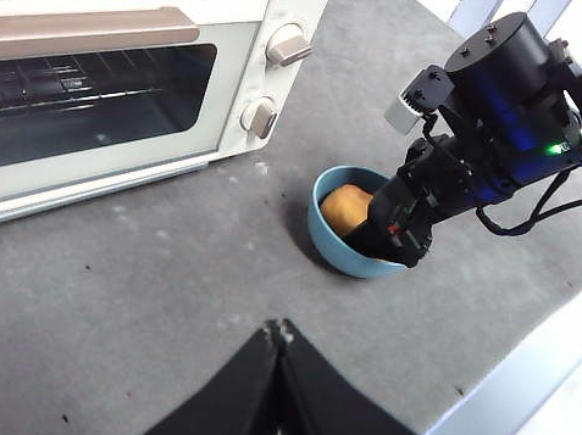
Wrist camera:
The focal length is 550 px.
Should the TCP slide left or right to align with the tan-orange potato? Reply in plain English. Answer: Pretty sure it's right.
Should the TCP slide left or right to align with the blue bowl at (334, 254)? Reply in plain English. Answer: Pretty sure it's right.
Please estimate how far the blue bowl lies ahead of the gripper tips along its pointing axis. (in millimetres) Reply in plain English. Answer: The blue bowl is 352 mm ahead.
